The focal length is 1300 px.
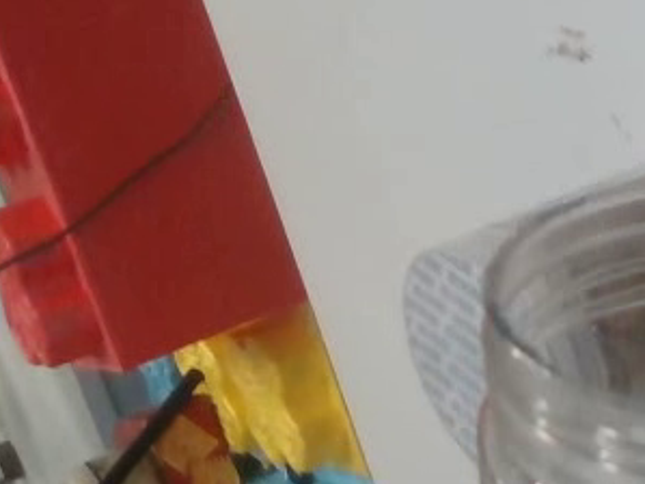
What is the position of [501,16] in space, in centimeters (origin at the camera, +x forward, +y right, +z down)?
(46.2, 6.3, -7.9)

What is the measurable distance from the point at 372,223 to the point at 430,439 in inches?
4.35

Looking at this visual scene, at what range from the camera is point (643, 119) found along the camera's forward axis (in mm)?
410

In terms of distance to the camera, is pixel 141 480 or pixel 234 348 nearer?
pixel 234 348

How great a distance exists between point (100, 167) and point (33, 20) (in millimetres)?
102

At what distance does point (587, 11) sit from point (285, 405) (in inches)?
23.41

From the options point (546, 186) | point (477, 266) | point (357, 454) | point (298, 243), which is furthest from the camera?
point (357, 454)

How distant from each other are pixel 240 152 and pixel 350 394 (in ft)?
0.949

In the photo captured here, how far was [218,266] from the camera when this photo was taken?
3.035 feet

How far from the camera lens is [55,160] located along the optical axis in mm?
892

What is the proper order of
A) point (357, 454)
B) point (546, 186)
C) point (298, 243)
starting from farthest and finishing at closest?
point (357, 454) > point (298, 243) > point (546, 186)

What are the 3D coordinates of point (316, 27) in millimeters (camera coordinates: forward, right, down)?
(592, -2, -95)

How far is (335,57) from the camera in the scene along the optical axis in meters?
0.585

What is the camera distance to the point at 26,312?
90.8 cm

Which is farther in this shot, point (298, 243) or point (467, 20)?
point (298, 243)

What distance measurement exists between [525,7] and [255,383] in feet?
1.986

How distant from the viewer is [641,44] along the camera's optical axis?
400 mm

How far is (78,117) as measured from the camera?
0.900 meters

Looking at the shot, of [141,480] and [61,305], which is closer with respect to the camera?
[61,305]

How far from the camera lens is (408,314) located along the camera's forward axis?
332mm

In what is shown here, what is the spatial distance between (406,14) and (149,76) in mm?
429

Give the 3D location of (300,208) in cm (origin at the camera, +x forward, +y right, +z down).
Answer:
(67.2, -1.1, -1.7)

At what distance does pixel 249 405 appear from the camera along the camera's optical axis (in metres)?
1.034
